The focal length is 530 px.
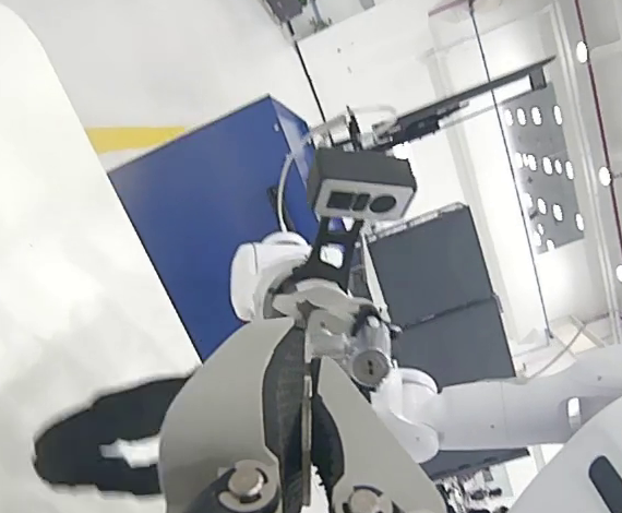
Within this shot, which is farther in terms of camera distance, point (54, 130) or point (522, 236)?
point (522, 236)

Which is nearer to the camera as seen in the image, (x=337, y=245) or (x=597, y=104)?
(x=337, y=245)

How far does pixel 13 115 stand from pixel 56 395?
30.2cm

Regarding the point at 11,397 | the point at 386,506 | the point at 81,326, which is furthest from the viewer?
the point at 81,326

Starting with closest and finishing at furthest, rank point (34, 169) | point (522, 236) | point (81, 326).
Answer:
point (81, 326) → point (34, 169) → point (522, 236)

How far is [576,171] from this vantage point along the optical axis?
21.623 ft

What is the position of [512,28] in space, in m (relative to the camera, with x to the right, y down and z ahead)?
(2.521, -2.818, 7.102)

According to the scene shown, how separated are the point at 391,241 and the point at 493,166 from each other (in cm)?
309.7

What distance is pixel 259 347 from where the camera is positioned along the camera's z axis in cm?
11.9

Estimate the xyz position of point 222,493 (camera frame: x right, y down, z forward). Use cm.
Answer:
(-1.6, 4.1, 8.5)

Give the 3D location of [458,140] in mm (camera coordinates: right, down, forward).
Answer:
(1729, -1338, 6463)

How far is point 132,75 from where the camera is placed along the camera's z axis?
258.1 cm

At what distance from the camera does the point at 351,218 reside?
374 millimetres

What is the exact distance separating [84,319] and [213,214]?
1.386ft

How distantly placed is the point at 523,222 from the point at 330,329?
22.365 feet

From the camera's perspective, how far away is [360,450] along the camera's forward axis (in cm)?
9.6

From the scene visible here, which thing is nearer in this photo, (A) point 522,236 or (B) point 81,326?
(B) point 81,326

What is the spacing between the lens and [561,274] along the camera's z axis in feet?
21.829

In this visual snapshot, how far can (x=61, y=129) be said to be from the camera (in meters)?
0.650

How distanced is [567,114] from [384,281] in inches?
160.15

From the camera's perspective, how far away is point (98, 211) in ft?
2.143

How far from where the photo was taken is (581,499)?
0.412 meters
